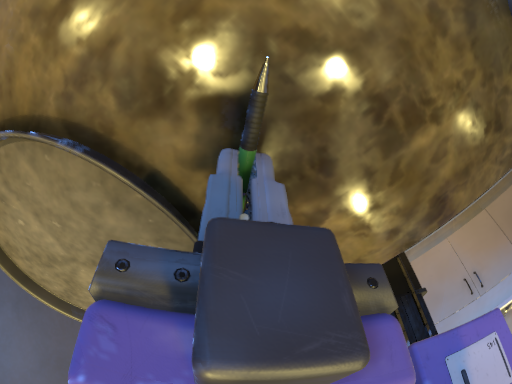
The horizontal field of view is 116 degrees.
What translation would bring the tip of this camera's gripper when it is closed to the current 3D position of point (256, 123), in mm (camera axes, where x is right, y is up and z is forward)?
(8, 22, -28)

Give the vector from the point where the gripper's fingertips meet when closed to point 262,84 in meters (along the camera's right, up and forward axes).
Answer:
(0.011, 0.039, -0.041)

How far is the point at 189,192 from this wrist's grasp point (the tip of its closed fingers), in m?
0.052

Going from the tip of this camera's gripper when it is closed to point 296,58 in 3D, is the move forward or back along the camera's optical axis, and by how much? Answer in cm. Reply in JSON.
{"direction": "back", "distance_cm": 2.8}

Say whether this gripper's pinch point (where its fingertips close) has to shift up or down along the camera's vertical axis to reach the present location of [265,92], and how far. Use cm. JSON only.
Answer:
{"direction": "up", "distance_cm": 3.6}

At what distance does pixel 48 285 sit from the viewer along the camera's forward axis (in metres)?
0.275

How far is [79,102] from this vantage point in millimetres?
133

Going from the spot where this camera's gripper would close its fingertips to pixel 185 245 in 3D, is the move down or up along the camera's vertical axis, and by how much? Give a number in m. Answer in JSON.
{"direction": "down", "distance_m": 0.062}

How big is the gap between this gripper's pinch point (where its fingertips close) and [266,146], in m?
0.023

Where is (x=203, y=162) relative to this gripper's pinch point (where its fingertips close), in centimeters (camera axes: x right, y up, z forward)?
(-2.8, 0.6, 1.2)

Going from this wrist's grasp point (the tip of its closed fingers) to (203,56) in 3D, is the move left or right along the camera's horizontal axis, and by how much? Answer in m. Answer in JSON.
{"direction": "left", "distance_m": 0.021}

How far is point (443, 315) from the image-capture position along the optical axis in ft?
4.281

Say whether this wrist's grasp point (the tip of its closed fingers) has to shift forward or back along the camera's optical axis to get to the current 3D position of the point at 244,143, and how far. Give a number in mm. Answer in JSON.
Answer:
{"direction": "back", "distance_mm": 21}

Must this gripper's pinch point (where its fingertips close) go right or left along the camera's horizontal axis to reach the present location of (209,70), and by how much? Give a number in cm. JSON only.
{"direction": "left", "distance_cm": 1.8}

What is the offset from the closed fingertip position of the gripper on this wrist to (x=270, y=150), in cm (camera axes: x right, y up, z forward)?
(1.8, 1.4, 0.9)

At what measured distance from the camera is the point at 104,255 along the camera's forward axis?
0.063 meters

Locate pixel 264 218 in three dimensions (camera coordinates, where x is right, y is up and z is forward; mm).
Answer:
(4, -11, 106)

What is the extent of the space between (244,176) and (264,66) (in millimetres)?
64
